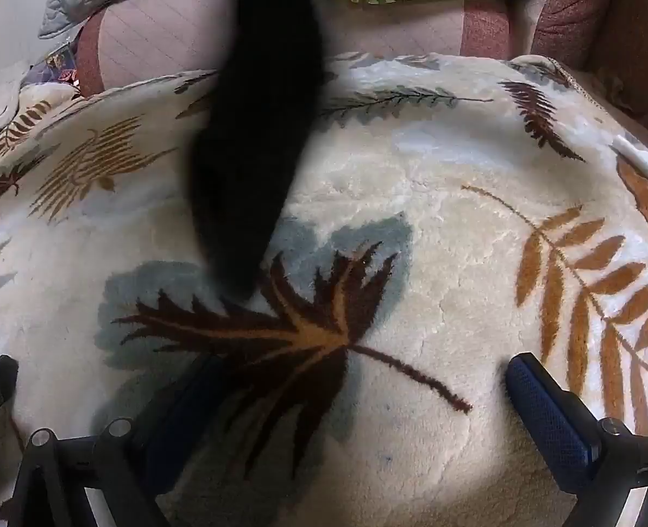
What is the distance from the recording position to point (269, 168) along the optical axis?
7.57 inches

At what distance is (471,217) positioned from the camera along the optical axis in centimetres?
15.0

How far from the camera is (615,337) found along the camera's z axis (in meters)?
0.100

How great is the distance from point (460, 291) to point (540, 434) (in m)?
0.065

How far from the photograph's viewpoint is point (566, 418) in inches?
2.44

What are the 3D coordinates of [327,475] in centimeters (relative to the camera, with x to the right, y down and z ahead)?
(-0.1, 6.3, 8.5)

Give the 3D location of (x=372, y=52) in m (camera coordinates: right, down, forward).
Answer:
(0.064, -0.316, 0.428)

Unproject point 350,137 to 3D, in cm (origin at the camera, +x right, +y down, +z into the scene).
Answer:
(1.6, -8.4, 21.2)

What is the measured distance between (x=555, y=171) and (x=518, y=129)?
0.064 m

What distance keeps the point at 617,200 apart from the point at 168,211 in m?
0.284

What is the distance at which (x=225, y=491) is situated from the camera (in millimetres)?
82

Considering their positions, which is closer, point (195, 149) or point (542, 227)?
point (542, 227)

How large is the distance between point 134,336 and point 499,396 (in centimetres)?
13.9

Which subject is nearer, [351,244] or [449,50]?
[351,244]

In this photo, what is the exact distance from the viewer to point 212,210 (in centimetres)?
16.8

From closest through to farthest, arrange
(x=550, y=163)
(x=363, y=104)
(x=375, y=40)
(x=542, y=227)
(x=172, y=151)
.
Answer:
(x=542, y=227) → (x=550, y=163) → (x=172, y=151) → (x=363, y=104) → (x=375, y=40)

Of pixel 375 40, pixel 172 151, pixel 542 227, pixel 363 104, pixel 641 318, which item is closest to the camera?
pixel 641 318

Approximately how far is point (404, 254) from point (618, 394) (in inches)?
4.36

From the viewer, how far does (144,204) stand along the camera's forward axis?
176 millimetres

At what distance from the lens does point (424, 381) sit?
10.3cm

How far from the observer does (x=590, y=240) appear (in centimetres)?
13.9

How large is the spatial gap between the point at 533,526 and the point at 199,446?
108mm
